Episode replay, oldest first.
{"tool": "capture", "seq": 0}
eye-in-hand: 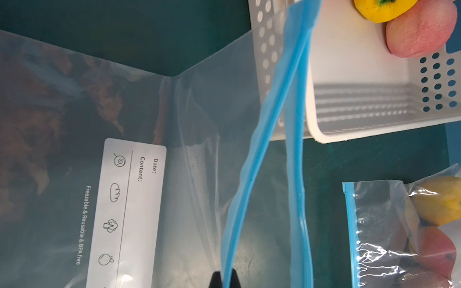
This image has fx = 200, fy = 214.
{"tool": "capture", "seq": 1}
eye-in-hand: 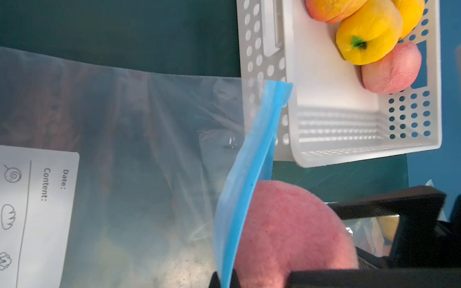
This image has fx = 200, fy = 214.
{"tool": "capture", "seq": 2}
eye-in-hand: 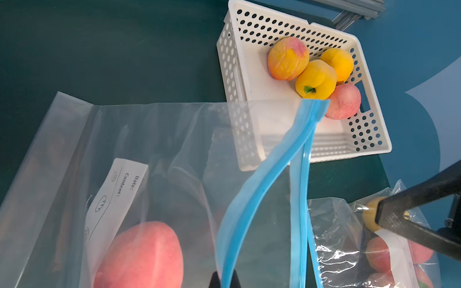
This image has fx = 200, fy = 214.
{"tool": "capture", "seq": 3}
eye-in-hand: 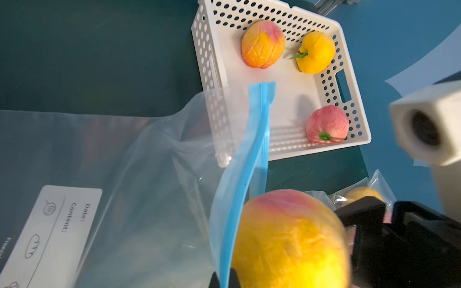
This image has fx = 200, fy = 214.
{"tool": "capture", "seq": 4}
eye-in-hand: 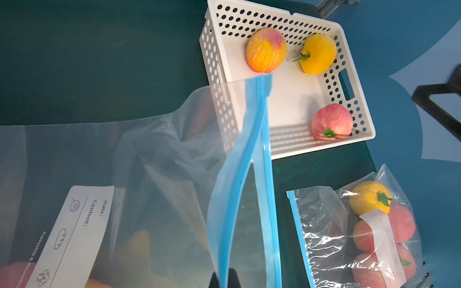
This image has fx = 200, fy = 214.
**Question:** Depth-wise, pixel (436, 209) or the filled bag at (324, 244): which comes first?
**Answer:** the filled bag at (324, 244)

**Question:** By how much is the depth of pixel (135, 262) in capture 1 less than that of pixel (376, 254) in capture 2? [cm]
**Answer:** 18.8 centimetres

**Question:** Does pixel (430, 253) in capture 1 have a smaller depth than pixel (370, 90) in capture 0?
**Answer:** yes

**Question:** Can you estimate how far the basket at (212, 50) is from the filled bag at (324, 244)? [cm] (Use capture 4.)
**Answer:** 37.0 centimetres

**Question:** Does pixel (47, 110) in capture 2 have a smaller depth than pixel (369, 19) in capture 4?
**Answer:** yes

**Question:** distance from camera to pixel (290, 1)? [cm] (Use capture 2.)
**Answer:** 51.0 centimetres

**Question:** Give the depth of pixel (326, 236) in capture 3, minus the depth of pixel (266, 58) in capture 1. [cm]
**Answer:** -8.9 centimetres

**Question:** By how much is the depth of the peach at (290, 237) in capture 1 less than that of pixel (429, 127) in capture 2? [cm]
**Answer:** 39.2 centimetres

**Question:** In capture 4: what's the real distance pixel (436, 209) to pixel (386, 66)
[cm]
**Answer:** 34.6 centimetres

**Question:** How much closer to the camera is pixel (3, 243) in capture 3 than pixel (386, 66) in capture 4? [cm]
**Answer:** 34.8 centimetres

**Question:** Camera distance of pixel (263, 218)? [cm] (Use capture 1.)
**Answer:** 9.9 centimetres

